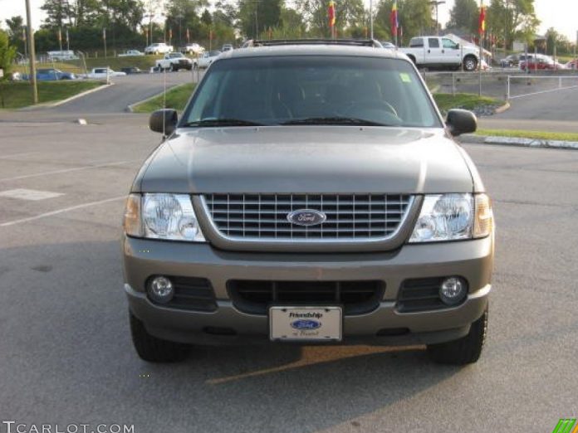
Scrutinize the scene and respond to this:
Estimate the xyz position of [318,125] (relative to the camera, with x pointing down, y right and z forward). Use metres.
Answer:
(-0.58, 0.19, 4.40)

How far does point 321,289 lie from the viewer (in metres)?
3.33

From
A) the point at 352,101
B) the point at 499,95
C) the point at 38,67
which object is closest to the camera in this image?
the point at 352,101

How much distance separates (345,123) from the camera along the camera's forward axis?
4.47 meters

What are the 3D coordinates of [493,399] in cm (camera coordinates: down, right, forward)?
(93, 104, 349)

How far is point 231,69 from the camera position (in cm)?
510

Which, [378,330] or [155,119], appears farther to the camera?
[155,119]

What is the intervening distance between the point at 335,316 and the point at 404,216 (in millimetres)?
589

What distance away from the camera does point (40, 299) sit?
207 inches

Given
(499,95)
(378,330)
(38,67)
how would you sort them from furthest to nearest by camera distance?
(38,67) > (499,95) > (378,330)

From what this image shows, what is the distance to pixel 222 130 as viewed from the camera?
438 centimetres

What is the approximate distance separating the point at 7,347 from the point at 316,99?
2.57 metres

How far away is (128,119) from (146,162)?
1001 inches

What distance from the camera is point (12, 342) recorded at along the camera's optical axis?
4.40 metres

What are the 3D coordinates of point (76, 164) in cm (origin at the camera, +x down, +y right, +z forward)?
(-98, -399, 1302)

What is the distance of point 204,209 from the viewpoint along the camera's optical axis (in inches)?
134

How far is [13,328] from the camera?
4.65m

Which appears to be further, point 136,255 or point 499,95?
point 499,95

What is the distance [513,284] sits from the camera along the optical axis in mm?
5433

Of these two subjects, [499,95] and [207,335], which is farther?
[499,95]

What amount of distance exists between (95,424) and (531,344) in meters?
2.59

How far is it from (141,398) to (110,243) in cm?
360

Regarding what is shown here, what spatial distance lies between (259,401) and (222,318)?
1.69ft
